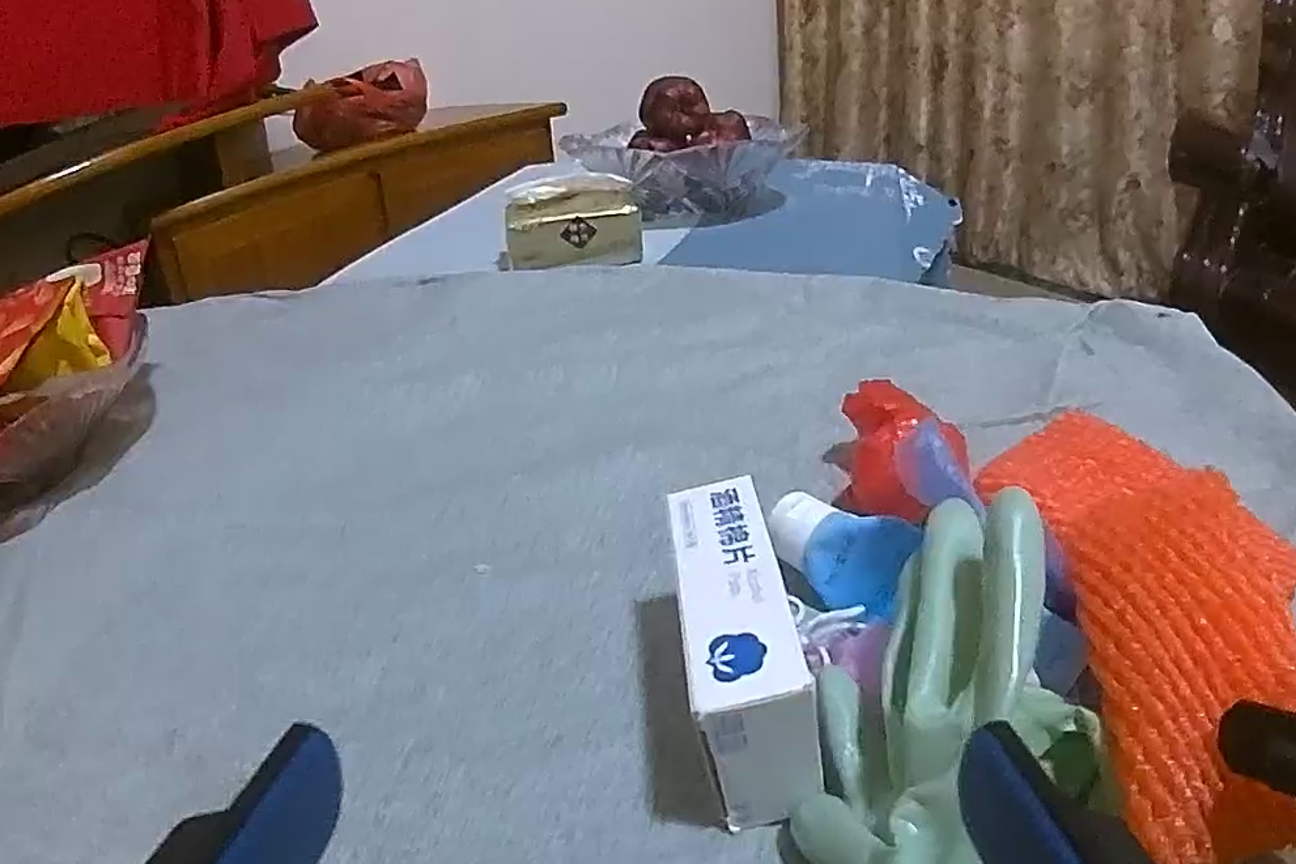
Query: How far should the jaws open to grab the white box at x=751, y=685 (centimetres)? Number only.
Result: 3.0
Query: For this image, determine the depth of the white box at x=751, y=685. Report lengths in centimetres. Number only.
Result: 20.0
